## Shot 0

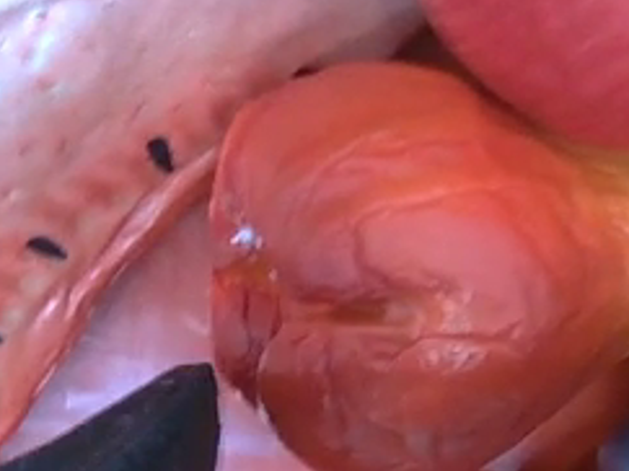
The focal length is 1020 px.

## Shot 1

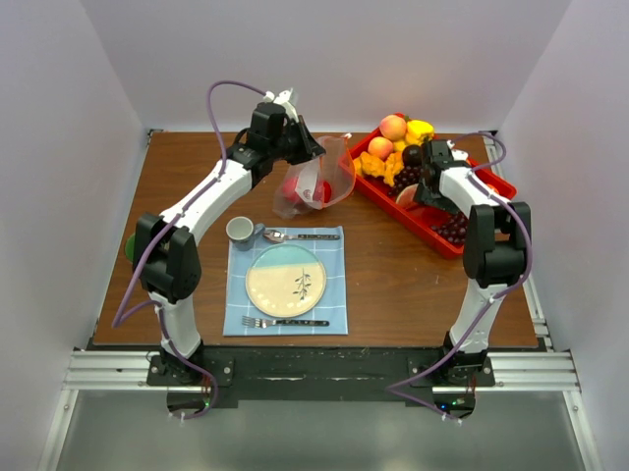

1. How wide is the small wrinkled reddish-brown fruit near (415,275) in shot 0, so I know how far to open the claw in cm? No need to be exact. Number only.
5
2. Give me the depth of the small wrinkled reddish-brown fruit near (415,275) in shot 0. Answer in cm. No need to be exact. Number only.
12
